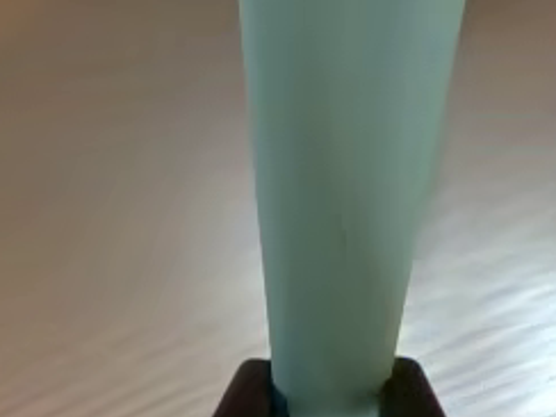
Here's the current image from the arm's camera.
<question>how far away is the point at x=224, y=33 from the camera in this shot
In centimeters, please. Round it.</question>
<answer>14cm.</answer>
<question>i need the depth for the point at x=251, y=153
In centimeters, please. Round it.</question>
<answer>15cm.</answer>
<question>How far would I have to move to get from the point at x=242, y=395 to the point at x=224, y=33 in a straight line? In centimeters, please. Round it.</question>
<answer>7cm.</answer>
